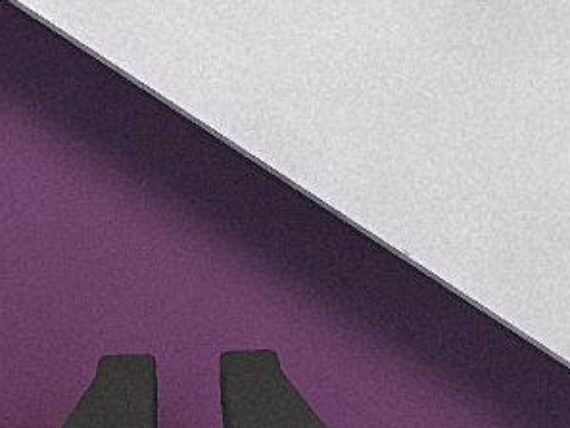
Point (x=302, y=321) has a depth from the camera of 15cm.
Seen from the camera, point (x=261, y=206) lies at a depth of 15cm.
The depth at point (x=551, y=233) is 13cm.
Taking depth into account, point (x=302, y=321) and point (x=54, y=85) are 5cm apart.
From where the picture was taken, point (x=58, y=204) is about 14cm away.
The depth at point (x=164, y=260) is 15cm.
The z-distance from the camera to point (x=91, y=141) is 14cm.
